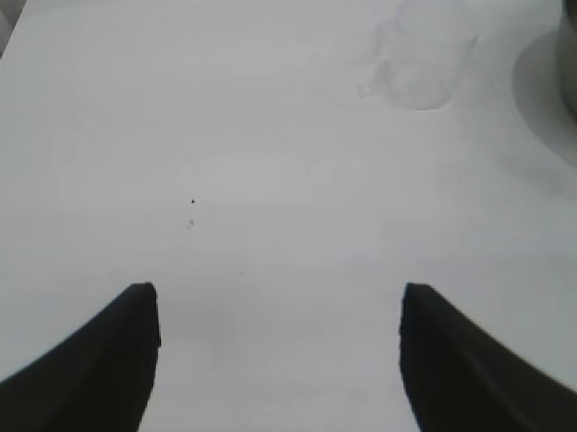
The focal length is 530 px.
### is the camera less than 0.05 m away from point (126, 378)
No

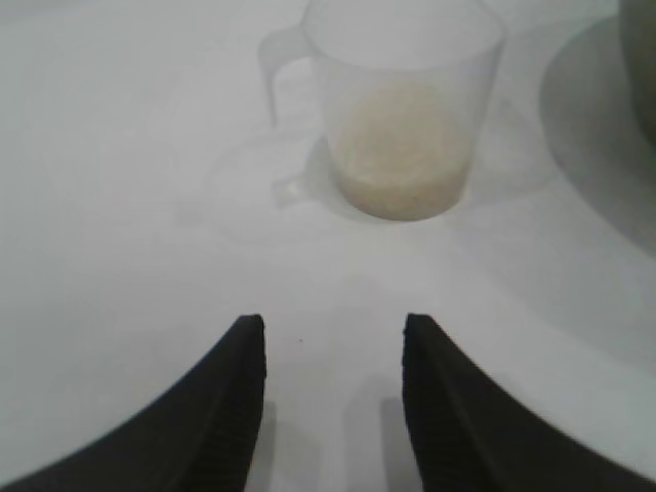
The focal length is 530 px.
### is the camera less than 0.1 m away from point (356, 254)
No

